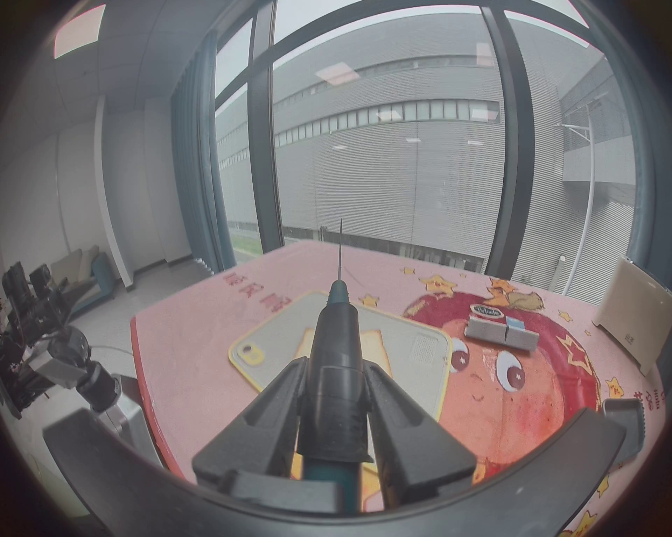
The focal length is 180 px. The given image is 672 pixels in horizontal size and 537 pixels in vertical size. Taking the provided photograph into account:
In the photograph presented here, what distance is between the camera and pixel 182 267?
2566 millimetres

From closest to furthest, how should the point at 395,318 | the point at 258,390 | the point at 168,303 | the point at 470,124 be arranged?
the point at 258,390 < the point at 395,318 < the point at 168,303 < the point at 470,124

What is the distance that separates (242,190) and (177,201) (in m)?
1.96

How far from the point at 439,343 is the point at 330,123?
1168 millimetres

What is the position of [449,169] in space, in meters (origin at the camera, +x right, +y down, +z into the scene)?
(0.508, -0.442, 0.664)

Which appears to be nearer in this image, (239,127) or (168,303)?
(168,303)

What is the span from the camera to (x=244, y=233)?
1787mm

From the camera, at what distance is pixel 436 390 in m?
0.16

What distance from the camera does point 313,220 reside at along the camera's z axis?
48.54 inches

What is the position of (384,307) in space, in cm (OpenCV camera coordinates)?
(8.6, 6.7, 30.7)

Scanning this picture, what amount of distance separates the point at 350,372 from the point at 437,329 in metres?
0.23

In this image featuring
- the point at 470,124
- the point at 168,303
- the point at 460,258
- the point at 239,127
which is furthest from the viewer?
the point at 239,127

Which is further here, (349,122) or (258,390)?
(349,122)

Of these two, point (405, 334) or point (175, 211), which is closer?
point (405, 334)

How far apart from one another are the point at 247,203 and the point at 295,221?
27.13 inches

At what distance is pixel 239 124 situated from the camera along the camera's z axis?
4.190 feet

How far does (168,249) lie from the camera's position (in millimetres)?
2474

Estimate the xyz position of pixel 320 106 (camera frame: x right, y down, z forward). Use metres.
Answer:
(-0.089, -0.969, 0.863)

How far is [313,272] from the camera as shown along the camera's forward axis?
0.44m

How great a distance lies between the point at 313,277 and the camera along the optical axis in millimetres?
413

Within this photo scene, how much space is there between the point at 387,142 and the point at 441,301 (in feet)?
2.70

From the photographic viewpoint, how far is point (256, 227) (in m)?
1.68

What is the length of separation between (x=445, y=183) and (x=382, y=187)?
31.3 centimetres
